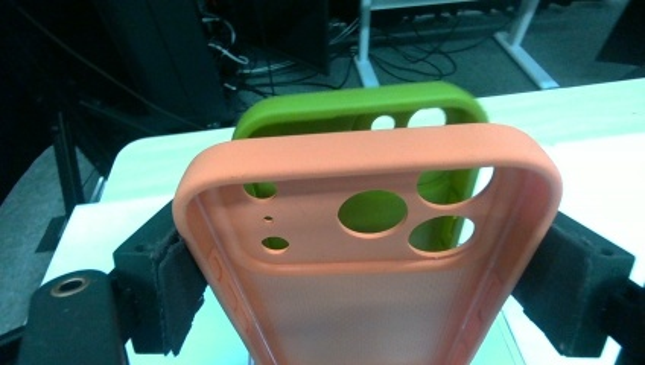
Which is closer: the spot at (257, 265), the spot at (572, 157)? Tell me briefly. Closer: the spot at (257, 265)
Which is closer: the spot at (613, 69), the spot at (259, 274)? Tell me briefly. Closer: the spot at (259, 274)
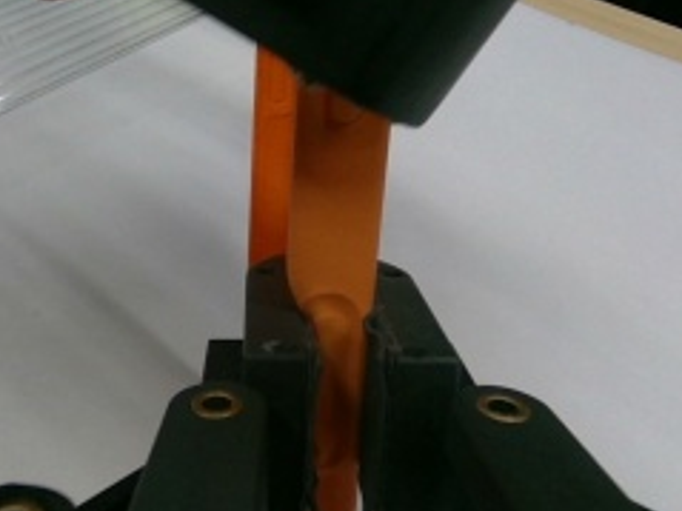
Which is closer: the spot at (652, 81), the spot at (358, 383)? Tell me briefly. Closer: the spot at (358, 383)
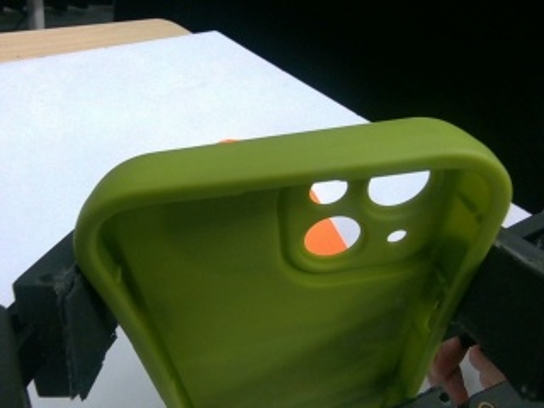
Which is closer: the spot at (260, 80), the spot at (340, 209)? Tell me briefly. Closer: the spot at (340, 209)
